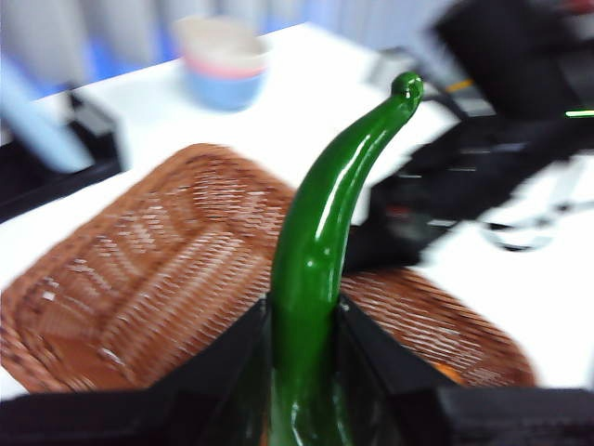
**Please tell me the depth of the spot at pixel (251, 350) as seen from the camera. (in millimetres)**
roughly 95 millimetres

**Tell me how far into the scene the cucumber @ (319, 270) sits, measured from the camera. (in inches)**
roughly 4.5 inches

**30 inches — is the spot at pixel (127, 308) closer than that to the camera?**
yes

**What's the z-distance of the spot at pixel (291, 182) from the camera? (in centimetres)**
roughly 60.6 centimetres

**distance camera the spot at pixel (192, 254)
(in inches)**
roughly 17.0 inches

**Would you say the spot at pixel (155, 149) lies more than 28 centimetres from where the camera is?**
yes

